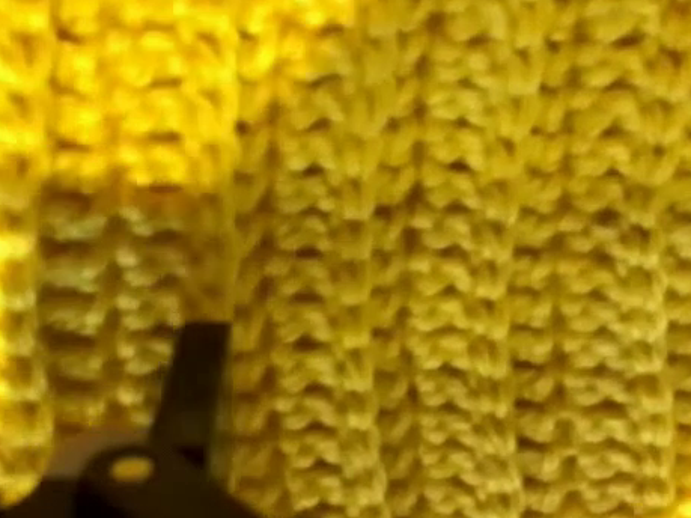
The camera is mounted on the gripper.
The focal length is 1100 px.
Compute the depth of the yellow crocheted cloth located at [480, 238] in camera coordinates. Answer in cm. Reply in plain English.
Relative to the camera, the yellow crocheted cloth located at [480, 238] sits at a depth of 16.6 centimeters.
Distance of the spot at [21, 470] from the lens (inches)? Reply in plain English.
The estimated depth of the spot at [21, 470] from the camera is 6.2 inches.
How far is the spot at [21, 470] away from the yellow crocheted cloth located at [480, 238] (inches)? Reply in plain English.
The actual distance between the spot at [21, 470] and the yellow crocheted cloth located at [480, 238] is close to 2.9 inches.
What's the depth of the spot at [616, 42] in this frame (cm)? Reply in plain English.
Seen from the camera, the spot at [616, 42] lies at a depth of 15.7 centimeters.
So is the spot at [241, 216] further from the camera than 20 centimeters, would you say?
nope
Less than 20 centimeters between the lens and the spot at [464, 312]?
yep
